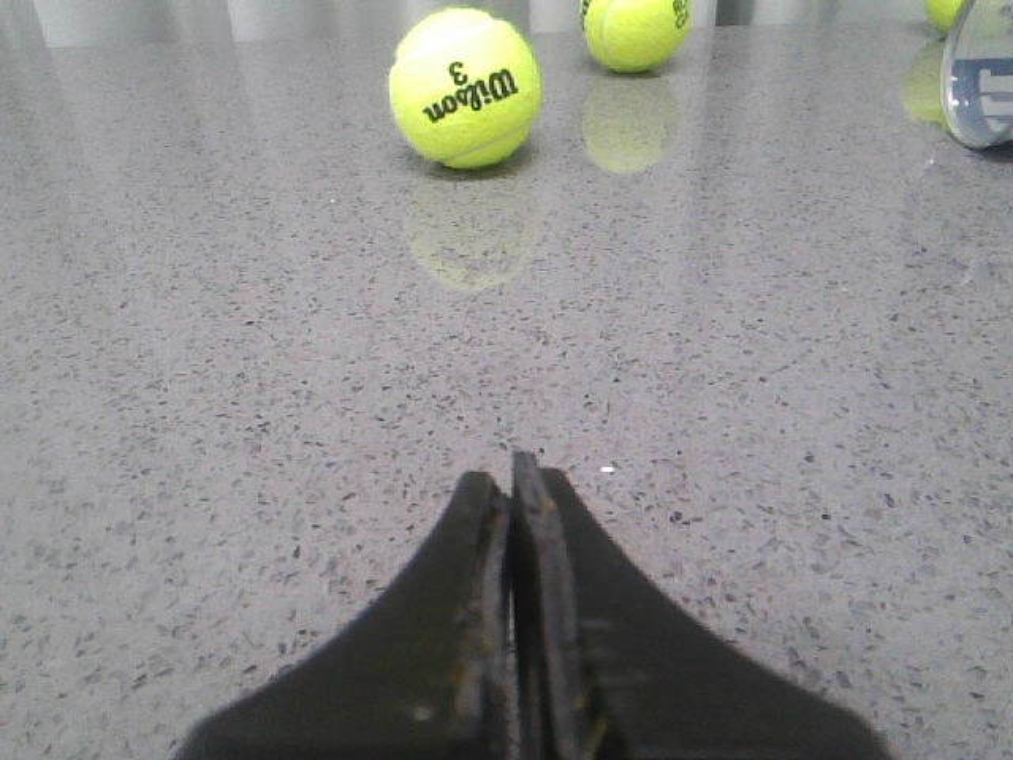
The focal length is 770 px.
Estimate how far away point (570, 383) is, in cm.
22.5
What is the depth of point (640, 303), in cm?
26.1
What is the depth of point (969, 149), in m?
0.366
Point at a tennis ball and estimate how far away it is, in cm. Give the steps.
Pixel: (466, 79)
Edges: (390, 87), (540, 87)
Apparent size = 540 - 390 = 150 px
Actual size: about 6.7 cm
Distance = focal length * actual size / apparent size = 770 * 6.7 / 150 = 34.4 cm
